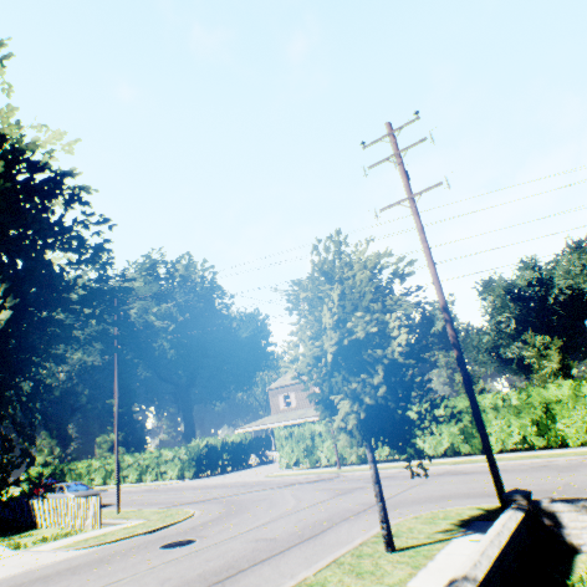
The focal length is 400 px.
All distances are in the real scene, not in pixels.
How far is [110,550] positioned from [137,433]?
64.1 m

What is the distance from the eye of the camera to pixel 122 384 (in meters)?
65.7

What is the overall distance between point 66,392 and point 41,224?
3021 inches

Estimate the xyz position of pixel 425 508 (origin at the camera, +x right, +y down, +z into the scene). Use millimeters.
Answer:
(3967, 6518, 12463)

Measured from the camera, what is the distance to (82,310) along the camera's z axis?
330 centimetres

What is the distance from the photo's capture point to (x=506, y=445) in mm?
22586

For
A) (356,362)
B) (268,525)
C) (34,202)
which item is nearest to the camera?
(34,202)

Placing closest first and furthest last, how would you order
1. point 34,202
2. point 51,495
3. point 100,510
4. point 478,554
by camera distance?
point 34,202, point 478,554, point 100,510, point 51,495

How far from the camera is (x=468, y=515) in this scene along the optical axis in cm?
1064

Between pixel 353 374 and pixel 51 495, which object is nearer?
pixel 353 374

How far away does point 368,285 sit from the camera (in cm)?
920

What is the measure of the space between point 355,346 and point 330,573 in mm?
4380

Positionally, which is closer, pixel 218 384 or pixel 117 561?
pixel 117 561

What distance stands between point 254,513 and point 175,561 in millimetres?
5610

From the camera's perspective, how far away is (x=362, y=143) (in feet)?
46.5

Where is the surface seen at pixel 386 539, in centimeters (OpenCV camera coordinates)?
(192, 518, 860)

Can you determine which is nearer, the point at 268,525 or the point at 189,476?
the point at 268,525

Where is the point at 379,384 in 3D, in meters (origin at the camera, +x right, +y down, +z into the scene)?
(1.68, 1.82, 8.05)

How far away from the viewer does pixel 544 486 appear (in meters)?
13.3

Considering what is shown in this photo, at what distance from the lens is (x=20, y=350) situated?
309 centimetres

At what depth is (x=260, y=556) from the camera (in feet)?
32.1

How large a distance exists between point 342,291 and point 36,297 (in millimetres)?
7534

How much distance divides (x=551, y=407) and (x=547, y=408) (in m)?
1.53
